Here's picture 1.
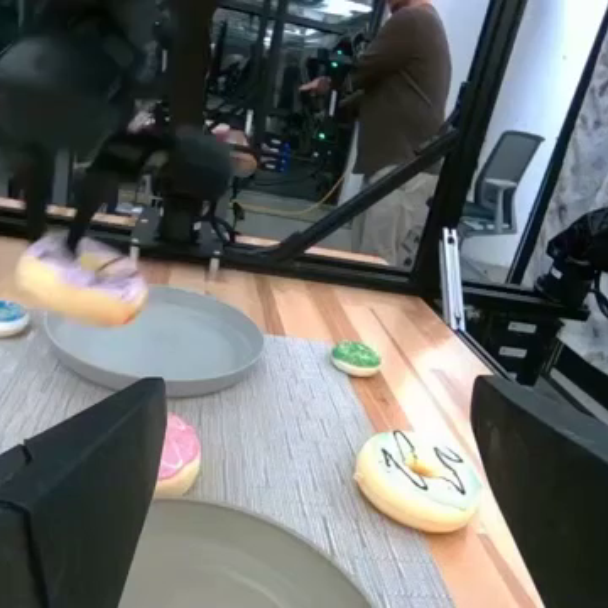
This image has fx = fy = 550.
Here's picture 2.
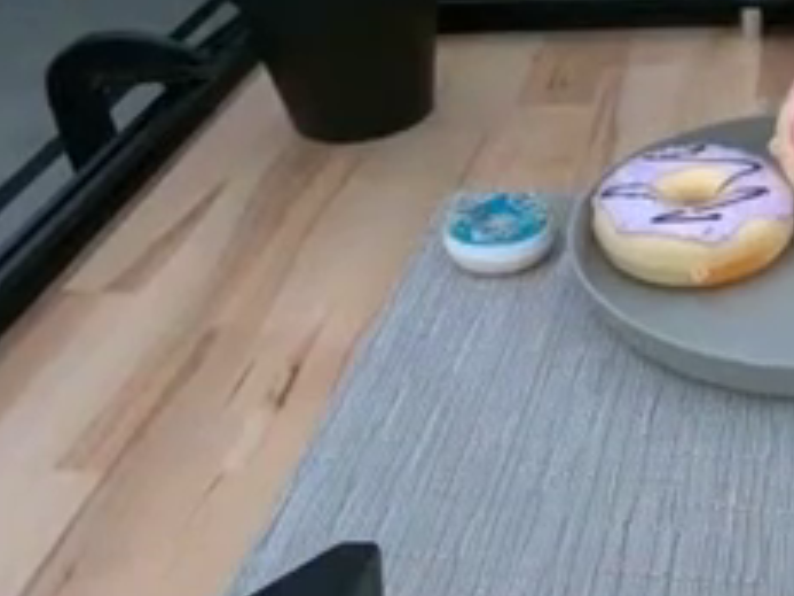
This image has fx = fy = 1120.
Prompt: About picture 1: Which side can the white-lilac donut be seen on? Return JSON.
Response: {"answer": "left"}

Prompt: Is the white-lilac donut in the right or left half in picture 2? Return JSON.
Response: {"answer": "right"}

